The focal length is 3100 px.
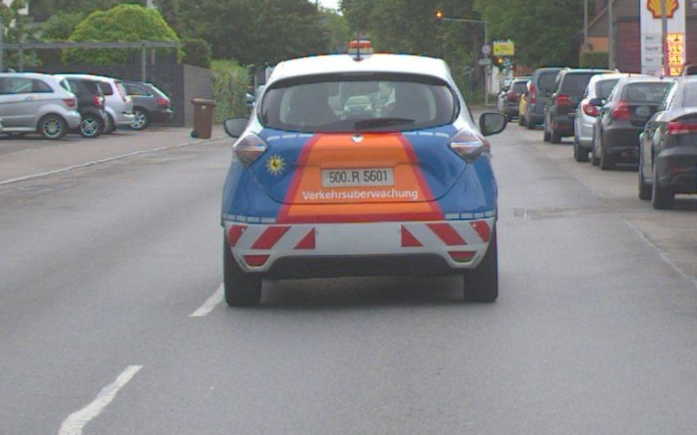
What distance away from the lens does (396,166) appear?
1835 cm

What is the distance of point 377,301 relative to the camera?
18978 mm

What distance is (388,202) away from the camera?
60.2 ft

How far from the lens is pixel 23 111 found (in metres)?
64.6

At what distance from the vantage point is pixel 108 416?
1323 centimetres

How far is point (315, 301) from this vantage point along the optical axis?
19.4m

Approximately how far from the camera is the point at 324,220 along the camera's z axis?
60.1 feet

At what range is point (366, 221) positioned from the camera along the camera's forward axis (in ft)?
60.0
